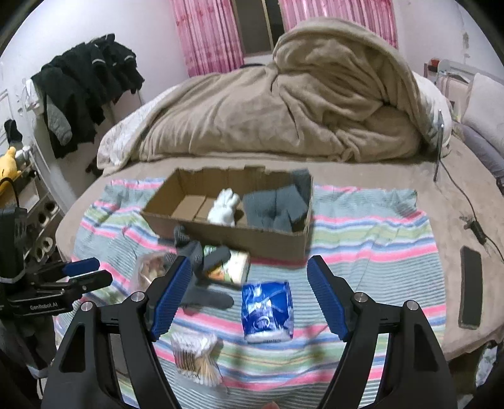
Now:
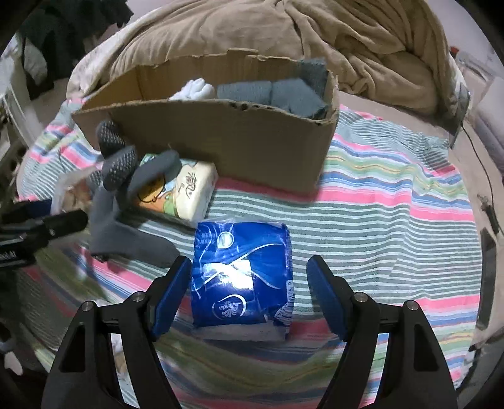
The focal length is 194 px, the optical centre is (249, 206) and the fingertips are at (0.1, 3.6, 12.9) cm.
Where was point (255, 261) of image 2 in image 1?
[273, 300]
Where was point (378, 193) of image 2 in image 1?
[345, 254]
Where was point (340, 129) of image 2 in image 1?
[325, 209]
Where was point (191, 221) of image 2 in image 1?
[239, 284]
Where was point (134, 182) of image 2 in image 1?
[206, 265]
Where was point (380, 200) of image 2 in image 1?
[345, 259]
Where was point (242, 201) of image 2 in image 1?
[264, 270]
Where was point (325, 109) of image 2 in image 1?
[306, 214]
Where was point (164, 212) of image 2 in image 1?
[224, 280]
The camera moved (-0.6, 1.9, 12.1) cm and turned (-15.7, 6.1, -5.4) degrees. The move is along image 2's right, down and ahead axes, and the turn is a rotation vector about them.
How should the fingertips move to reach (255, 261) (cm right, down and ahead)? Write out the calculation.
Match in image 1: (273, 300)
Lens distortion: too large to triangulate
Depth by eye ≈ 10.2 cm
Right of the camera = (x - centre x) * depth / focal length = (255 - 249) * 10.2 / 194 = 0.3 cm
Down from the camera = (y - centre y) * depth / focal length = (261 - 206) * 10.2 / 194 = 2.9 cm
Offset = (right, down, depth) - fingertips = (0.3, 2.9, 10.2) - (0.1, 3.6, 12.9) = (0.2, -0.7, -2.7) cm
Between the fingers? maybe
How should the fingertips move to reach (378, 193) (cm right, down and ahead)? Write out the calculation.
Match in image 1: (345, 254)
Lens distortion: too large to triangulate
Depth by eye ≈ 13.0 cm
Right of the camera ≈ 10.3 cm
Down from the camera ≈ -1.0 cm
Offset = (right, down, depth) - fingertips = (10.3, -1.0, 13.0) - (0.1, 3.6, 12.9) = (10.2, -4.6, 0.1) cm
Between the fingers? no
